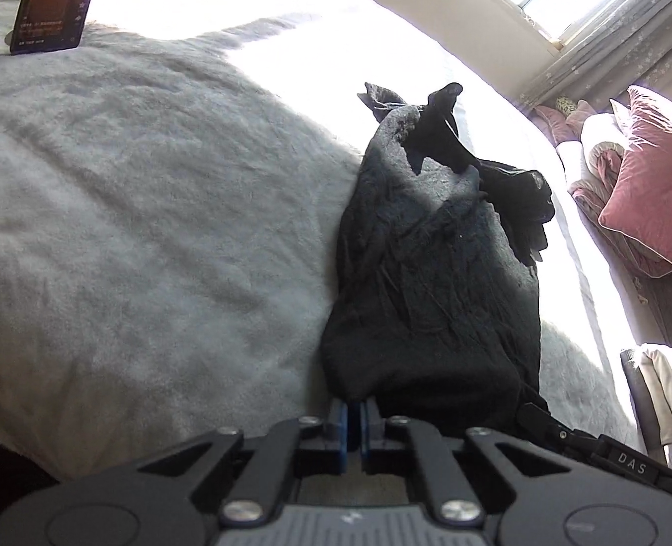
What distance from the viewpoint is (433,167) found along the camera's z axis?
40.1cm

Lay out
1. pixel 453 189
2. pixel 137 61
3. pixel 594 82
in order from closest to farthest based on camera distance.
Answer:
pixel 137 61 < pixel 453 189 < pixel 594 82

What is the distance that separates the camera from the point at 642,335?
0.64 metres

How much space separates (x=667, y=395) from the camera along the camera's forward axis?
1.256 feet

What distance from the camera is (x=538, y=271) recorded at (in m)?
0.43

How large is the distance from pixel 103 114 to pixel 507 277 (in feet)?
1.26

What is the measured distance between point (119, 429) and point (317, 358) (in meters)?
0.10

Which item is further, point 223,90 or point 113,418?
point 223,90

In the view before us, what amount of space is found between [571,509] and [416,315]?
0.19m

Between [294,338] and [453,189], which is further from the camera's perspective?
[453,189]

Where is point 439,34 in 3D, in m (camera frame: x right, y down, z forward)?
(0.669, -1.648, 2.084)

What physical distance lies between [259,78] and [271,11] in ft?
0.98

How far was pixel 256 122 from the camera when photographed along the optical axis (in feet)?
0.91

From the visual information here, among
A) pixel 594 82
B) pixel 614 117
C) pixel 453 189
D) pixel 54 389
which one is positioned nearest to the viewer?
pixel 54 389

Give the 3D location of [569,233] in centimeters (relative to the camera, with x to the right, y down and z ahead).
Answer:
(47.4, -9.4, 65.1)

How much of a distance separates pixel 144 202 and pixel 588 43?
8.599ft

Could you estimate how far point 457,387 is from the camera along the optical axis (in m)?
0.20

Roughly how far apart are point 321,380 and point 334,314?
4.1 cm

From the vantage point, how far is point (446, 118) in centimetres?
41.6

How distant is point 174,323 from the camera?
6.10 inches

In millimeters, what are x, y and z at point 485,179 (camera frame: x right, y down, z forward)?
(192, -126, 448)

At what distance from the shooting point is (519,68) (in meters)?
2.03
